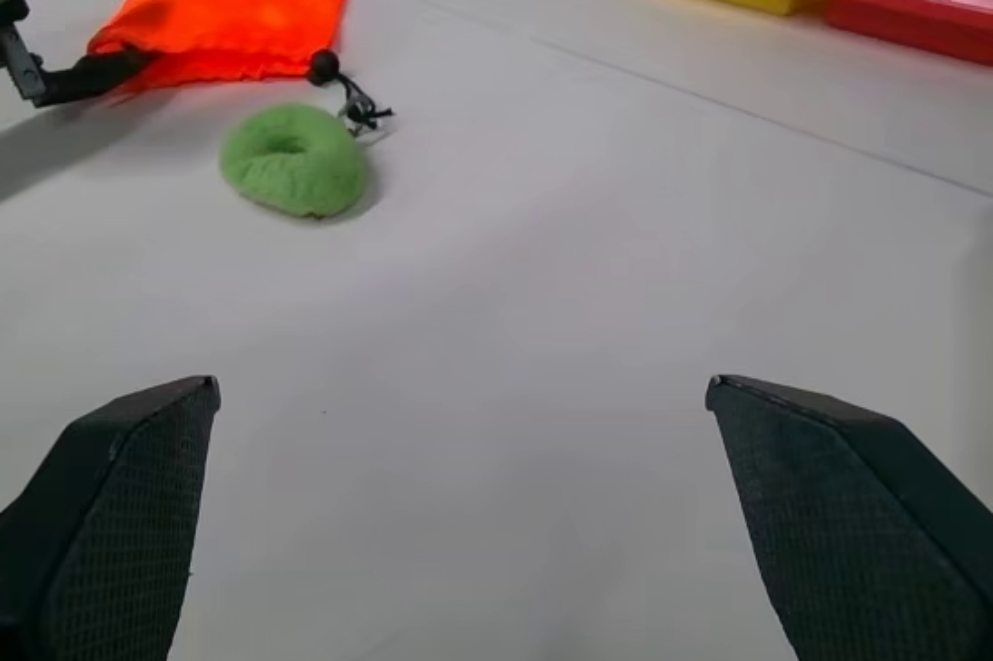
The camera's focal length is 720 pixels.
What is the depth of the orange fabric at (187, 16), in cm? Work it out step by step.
Physical size ≈ 15.0 cm
Opposite edges: (103, 25), (343, 2)
Size in pixels = √((343 − 103)² + (25 − 2)²) = 241 px
Distance from the camera = focal length × physical size ÷ size in pixels = 720 × 15.0 ÷ 241 = 44.8 cm
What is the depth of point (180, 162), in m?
0.337
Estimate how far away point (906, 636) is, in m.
0.062
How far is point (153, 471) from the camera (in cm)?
7.6
